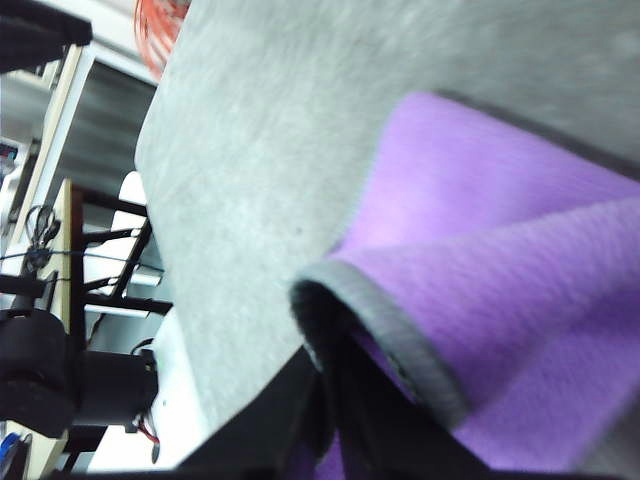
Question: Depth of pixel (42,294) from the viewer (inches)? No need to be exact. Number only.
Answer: 41

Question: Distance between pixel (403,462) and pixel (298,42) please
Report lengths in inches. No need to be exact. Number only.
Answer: 13

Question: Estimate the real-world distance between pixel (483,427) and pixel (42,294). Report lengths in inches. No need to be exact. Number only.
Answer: 45

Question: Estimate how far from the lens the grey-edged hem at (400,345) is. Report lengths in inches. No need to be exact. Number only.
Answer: 3

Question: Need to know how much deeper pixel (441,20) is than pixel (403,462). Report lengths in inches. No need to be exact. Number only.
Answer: 6

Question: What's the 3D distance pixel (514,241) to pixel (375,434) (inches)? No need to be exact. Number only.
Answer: 2

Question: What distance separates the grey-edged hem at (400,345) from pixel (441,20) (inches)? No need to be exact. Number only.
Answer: 8

